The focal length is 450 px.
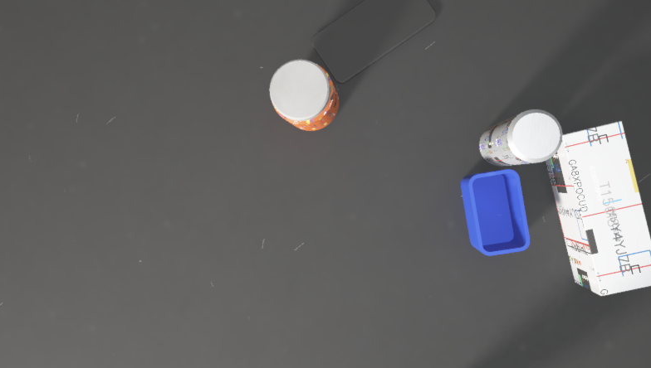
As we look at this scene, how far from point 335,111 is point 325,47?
8.7cm

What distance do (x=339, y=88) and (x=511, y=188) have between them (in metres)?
0.251

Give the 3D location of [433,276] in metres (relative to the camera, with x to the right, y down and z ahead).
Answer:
(0.140, 0.120, 0.586)

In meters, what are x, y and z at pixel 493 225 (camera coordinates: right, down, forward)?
(0.214, 0.052, 0.574)

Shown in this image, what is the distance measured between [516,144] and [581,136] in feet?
0.366

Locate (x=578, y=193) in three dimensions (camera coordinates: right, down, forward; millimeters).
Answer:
(282, 11, 499)

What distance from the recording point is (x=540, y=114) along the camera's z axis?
1.446 feet

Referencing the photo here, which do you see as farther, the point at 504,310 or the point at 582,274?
the point at 504,310

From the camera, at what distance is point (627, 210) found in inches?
19.42

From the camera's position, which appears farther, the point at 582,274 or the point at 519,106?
the point at 519,106

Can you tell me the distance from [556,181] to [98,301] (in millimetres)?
628

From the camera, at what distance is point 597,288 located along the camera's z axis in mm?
504

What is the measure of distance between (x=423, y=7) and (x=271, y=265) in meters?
0.389

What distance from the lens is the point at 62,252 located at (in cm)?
64.5

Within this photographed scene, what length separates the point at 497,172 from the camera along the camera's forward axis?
0.525 m

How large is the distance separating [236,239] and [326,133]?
188mm

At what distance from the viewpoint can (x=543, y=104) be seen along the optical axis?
56.8 centimetres

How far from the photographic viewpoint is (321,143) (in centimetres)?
60.1

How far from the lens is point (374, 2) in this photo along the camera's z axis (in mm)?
583

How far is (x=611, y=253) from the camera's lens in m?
0.496
